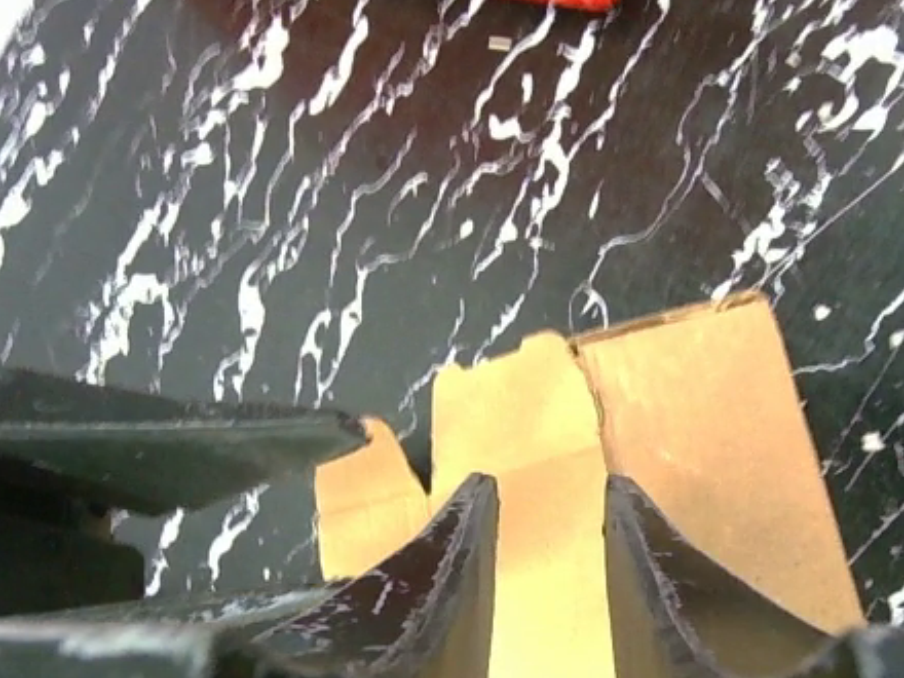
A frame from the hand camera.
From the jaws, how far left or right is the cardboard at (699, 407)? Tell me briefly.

For the cardboard at (699, 407): 1.4 in to the right.

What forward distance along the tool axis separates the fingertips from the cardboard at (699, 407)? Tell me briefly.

Approximately 1.6 in.

